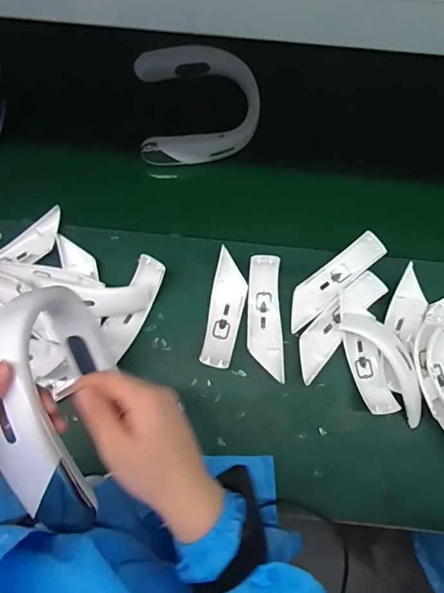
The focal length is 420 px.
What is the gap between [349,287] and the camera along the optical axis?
631mm

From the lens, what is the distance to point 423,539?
63.4cm

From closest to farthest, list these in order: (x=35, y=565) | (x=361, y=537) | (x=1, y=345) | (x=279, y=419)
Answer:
1. (x=35, y=565)
2. (x=1, y=345)
3. (x=279, y=419)
4. (x=361, y=537)

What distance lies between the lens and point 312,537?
0.930m

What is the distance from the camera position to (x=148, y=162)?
707 millimetres

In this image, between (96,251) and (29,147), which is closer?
(96,251)

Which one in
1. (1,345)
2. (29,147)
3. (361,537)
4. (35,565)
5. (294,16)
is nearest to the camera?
(294,16)

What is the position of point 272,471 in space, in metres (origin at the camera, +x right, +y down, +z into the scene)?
(0.071, 0.245, 0.589)

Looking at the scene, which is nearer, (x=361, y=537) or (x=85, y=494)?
(x=85, y=494)

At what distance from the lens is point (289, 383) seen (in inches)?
24.39

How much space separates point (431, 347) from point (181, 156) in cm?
48.2

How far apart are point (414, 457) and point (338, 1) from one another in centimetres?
57.5

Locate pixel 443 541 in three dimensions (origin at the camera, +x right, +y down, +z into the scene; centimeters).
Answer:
(31.9, 35.1, 60.3)

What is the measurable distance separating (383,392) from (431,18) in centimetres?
46.2

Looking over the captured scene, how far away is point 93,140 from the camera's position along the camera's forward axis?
32.52 inches

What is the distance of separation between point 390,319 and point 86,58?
0.662 m

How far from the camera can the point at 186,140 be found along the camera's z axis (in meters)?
0.676

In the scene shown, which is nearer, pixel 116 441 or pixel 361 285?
pixel 116 441

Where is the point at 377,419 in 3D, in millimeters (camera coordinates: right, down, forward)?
(225, 178, 608)

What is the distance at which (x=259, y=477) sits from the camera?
0.585 metres

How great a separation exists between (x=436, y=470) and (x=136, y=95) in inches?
31.61

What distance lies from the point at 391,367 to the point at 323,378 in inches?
3.79

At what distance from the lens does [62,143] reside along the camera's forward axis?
0.791 metres
